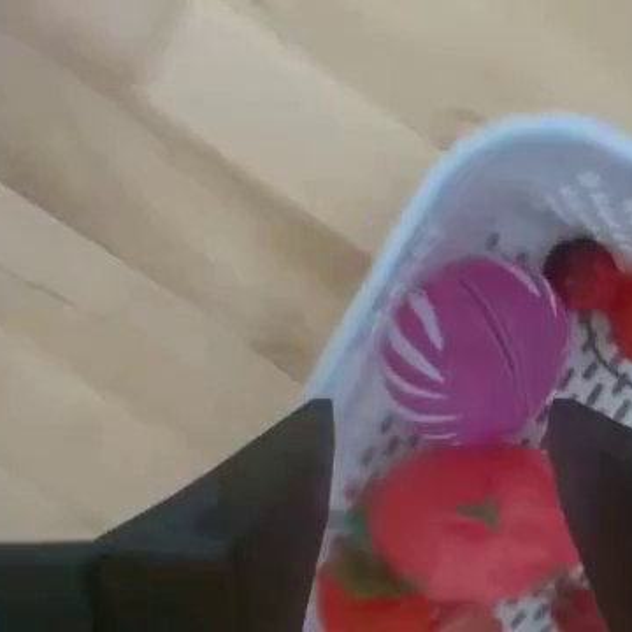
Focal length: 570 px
Input: Quick check: is the purple striped ball @ (480, 327) too wide for fingers that open to 2 centimeters?
(a) No (b) Yes
Output: b
Input: Looking at this image, is the small strawberry @ (581, 269) placed to the right or the left of the purple striped ball @ (480, 327)?
(a) right (b) left
Output: a
